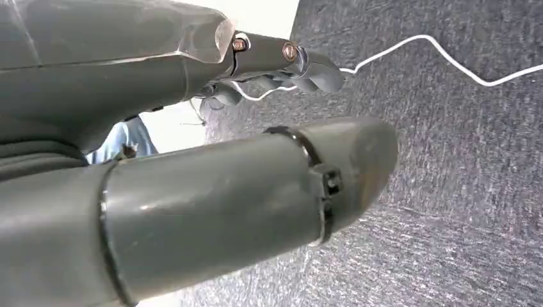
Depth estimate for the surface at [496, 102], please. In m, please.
0.527 m

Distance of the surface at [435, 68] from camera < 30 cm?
no

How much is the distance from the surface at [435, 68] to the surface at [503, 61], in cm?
12.5 cm

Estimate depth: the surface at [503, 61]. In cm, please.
53.2 cm

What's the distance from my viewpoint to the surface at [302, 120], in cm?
91.3 cm

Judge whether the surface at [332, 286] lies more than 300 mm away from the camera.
yes

